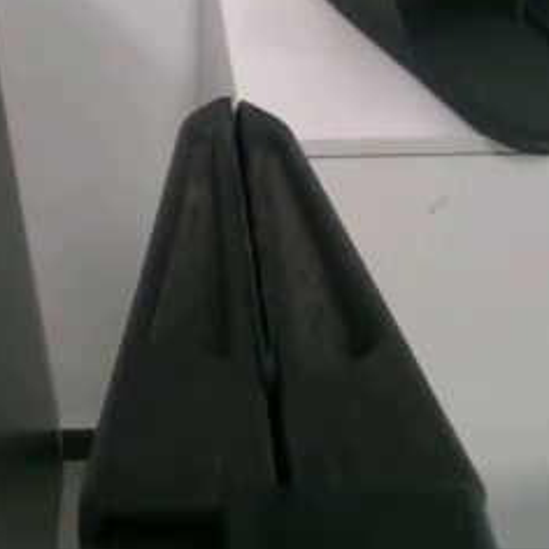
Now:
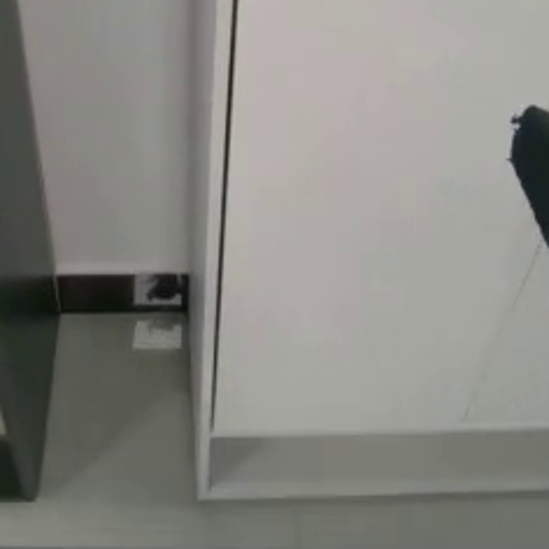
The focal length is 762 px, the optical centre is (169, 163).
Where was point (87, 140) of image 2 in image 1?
[91, 321]
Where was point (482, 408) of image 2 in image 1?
out of view
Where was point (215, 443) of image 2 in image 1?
out of view
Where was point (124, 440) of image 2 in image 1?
out of view
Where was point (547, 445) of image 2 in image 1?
out of view
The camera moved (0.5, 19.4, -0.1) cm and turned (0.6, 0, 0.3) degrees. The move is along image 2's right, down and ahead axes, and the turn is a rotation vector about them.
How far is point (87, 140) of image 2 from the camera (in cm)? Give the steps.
Same point in image 1: (91, 321)
Lens distortion: small
Corrected for the turn = (91, 321) rotated by (-0.6, 0, -0.3) degrees = (92, 330)
Parallax in y = 330 - 140 = 190 px
Pixels from centre = 330 - 163 = 167 px
Depth = (focal length * move down - pixels from centre * move ahead) / parallax = (762 * 19.4 - 167 * (-0.1)) / 190 = (14782.8 - (-16.7)) / 190 = 14799.5 / 190 = 77.9 cm
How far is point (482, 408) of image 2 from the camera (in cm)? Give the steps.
Same point in image 1: out of view, so can't triangulate
Depth ≈ 68.5 cm
